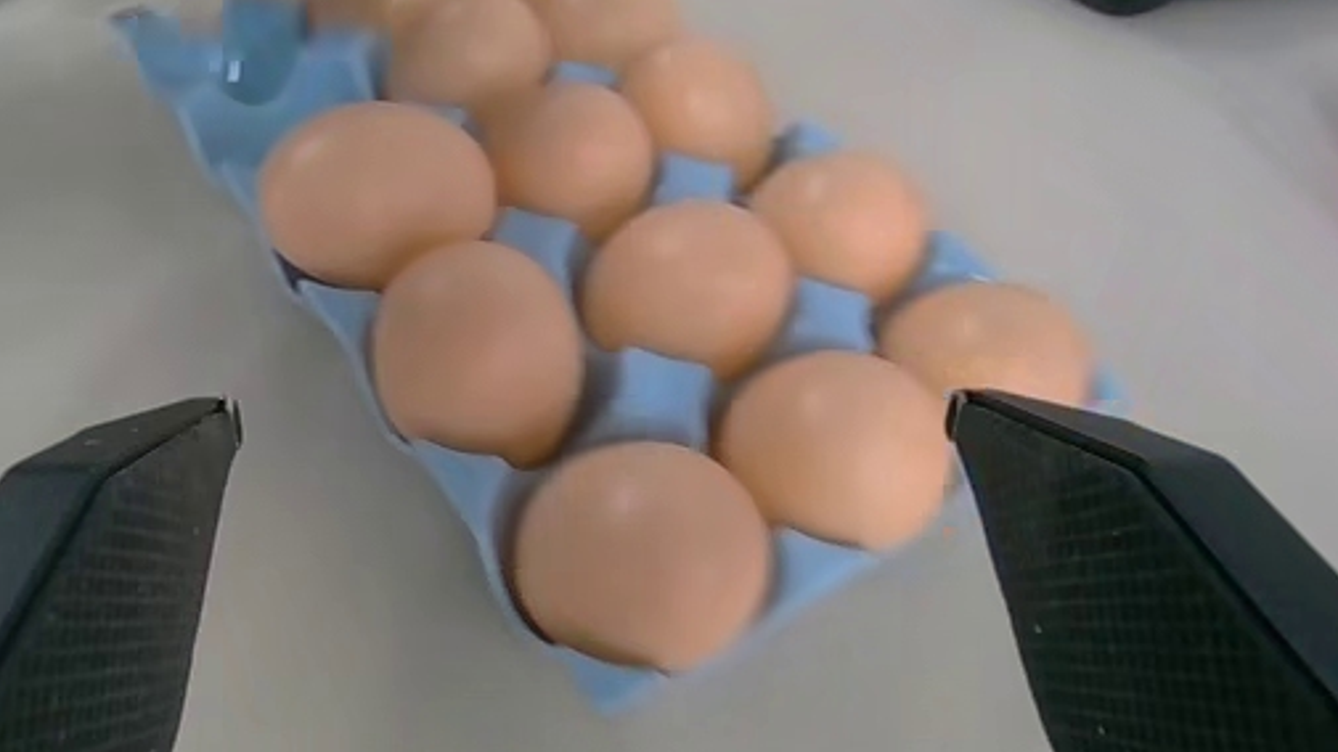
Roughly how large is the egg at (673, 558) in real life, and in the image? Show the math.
Real size ≈ 4.3 cm
Edges: (515, 532), (769, 574)
Size in pixels = √((769 - 515)² + (574 - 532)²) = 257 px
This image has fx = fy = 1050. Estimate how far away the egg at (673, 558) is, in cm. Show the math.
Depth = focal length × real size / size in pixels = 1050 × 4.3 / 257 = 17.6 cm
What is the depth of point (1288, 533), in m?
0.068
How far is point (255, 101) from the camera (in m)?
0.288
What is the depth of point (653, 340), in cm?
21.1
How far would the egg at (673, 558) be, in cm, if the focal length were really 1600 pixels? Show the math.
Depth = focal length × real size / size in pixels = 1600 × 4.3 / 257 = 26.8 cm
